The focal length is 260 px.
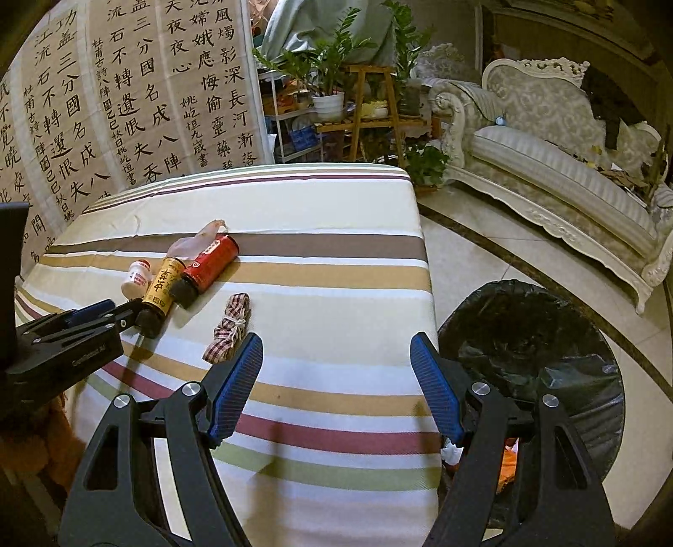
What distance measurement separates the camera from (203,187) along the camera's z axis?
34.2 cm

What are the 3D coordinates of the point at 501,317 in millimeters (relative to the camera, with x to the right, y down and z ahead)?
(205, 57, 276)

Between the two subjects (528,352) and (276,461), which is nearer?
(276,461)

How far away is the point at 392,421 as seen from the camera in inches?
4.55

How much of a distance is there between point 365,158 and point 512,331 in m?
1.185

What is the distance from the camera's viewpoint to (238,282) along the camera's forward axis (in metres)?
0.196

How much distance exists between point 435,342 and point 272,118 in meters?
1.318

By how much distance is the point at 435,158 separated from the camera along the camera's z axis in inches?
49.59

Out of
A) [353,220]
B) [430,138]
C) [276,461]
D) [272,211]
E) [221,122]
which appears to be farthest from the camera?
[430,138]

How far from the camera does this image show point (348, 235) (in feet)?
0.741

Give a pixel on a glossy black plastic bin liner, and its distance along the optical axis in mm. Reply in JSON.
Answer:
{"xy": [534, 337], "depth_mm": 270}

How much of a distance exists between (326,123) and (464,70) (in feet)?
10.158

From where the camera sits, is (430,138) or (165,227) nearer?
(165,227)

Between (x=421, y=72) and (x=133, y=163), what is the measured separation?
279.5 cm

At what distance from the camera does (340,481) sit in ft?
0.311

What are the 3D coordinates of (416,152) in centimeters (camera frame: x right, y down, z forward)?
(43.8, -66.1, 128.8)

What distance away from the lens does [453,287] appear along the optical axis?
971mm

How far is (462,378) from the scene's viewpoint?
79 millimetres
